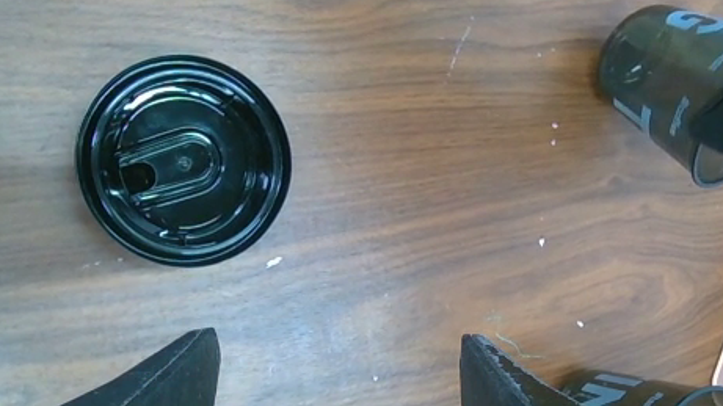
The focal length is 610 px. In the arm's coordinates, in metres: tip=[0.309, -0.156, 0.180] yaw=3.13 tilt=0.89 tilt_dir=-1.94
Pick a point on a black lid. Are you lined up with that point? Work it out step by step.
Black lid: pixel (184, 149)
Where the gripper would land, going straight down: (210, 284)
Offset right in the image ≈ -0.016 m
Offset up in the image ≈ 0.063 m
Image right, in the arm's axes = (cos(yaw), sin(yaw)) = (cos(3.13), sin(3.13)) = (-1.000, 0.012)
Image up, in the arm's axes = (-sin(yaw), cos(yaw)) = (-0.012, -1.000)
Move = offset right * image right + offset up * image up = -0.016 * (-1.000, 0.012) + 0.063 * (-0.012, -1.000) = (0.015, -0.063) m
Target = tip + move = (0.309, -0.156) + (0.015, -0.063) = (0.324, -0.219) m
Distance to move = sqrt(0.015^2 + (-0.063)^2) = 0.065 m
Lined up (within 0.02 m)? 0.065 >= 0.02, so no
